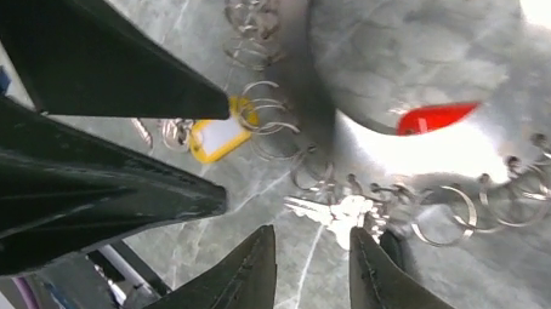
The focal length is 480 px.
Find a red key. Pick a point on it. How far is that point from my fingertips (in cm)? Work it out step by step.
Where the fingertips would meet: at (309, 237), depth ~ 14.9 cm
Red key: at (419, 120), depth ~ 18.3 cm
Ahead = object depth - fingertip depth = 18.3 - 14.9 = 3.4 cm
Right of the fingertips ~ 4.1 cm
Down from the fingertips ~ -4.1 cm
Total distance = sqrt(ahead**2 + right**2 + down**2) = sqrt(3.4**2 + 4.1**2 + (-4.1)**2) = 6.7 cm
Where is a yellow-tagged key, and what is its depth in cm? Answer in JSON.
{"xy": [214, 138], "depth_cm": 24.6}
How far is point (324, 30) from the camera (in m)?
0.20
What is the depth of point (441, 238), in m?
0.19
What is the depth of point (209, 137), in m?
0.25
